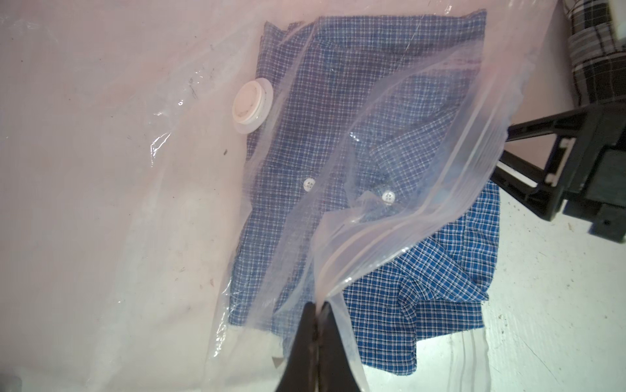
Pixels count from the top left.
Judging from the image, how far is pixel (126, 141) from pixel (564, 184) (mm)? Roughly 386 mm in a straight line.
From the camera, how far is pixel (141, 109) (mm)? 245 mm from the camera.
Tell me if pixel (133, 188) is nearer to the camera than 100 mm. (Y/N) N
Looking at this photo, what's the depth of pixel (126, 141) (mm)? About 244 mm from the camera.
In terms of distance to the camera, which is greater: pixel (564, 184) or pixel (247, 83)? Pixel (247, 83) is more distant.
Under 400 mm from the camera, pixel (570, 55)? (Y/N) Y
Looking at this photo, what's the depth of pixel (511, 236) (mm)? 226 mm, roughly.
